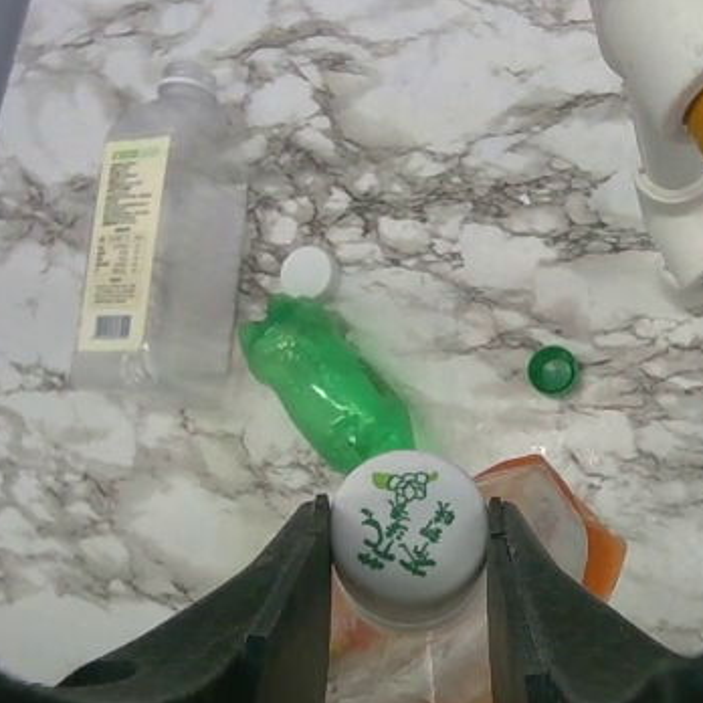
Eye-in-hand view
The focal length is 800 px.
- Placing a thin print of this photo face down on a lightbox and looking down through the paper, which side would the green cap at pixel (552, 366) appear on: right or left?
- left
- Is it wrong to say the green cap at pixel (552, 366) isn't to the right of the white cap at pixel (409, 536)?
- yes
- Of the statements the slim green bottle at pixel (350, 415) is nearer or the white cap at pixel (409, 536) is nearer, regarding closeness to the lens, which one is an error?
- the slim green bottle is nearer
